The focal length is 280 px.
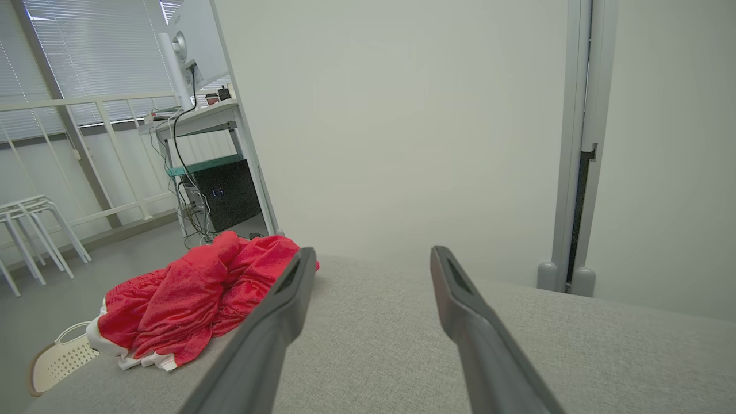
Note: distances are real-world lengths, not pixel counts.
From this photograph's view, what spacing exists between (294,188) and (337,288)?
66.3cm

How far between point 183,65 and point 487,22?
1.382m

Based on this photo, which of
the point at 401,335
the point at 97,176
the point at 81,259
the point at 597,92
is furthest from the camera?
the point at 97,176

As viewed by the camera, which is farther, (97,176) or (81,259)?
(97,176)

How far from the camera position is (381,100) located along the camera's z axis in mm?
705

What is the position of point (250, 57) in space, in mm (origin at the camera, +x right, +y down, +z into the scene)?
(-372, -544, 883)

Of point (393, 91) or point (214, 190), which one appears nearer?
point (393, 91)

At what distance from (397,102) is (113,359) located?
0.712 meters

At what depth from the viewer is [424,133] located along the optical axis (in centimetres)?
67.7

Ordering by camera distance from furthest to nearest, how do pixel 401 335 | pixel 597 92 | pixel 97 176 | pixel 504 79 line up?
pixel 97 176
pixel 504 79
pixel 597 92
pixel 401 335

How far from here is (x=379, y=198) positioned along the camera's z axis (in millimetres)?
825

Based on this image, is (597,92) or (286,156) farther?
(286,156)

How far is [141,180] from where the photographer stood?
2.175 meters

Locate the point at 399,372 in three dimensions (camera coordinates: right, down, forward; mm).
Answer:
(29, 135, 264)

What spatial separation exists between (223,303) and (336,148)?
0.584m

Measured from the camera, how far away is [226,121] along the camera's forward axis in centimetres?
124.9

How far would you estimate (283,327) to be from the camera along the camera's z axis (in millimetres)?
76

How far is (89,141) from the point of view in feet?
6.334

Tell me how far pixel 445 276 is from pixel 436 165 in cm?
64.1

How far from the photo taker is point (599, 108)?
1.592 feet

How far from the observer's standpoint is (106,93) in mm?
1953

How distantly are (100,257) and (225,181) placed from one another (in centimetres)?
95.2

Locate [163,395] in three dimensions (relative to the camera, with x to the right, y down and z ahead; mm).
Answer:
(-217, 177, 291)
